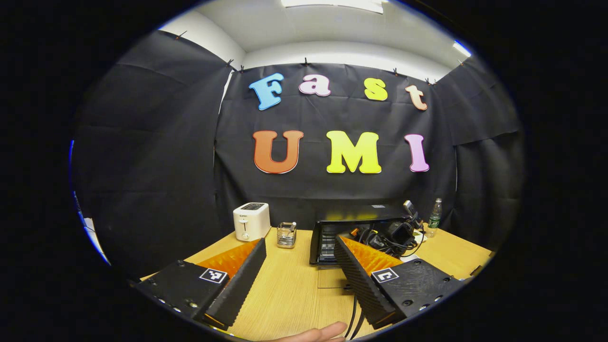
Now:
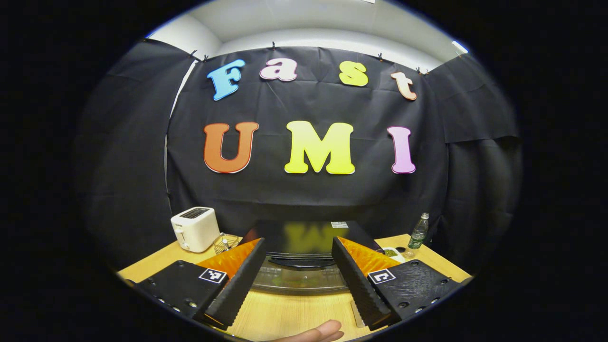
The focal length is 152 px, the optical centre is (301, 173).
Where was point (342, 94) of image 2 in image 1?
[368, 108]
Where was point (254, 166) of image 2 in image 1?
[301, 167]
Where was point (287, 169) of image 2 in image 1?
[328, 170]
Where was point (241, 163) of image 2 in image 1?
[289, 165]
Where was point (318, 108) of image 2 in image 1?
[350, 120]
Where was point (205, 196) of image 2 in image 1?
[255, 193]
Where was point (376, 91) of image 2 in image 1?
[394, 104]
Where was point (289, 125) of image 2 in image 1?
[328, 134]
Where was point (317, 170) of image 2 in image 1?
[352, 170]
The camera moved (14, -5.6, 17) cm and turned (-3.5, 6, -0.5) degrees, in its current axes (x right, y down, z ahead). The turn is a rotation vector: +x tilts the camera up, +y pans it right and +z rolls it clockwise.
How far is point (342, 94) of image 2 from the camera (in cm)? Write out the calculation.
Match in image 1: (368, 108)
Lens distortion: too large to triangulate
Estimated depth ≈ 73.0 cm
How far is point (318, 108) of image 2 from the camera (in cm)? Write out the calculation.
Match in image 1: (350, 120)
Lens distortion: too large to triangulate
Estimated depth ≈ 72.8 cm
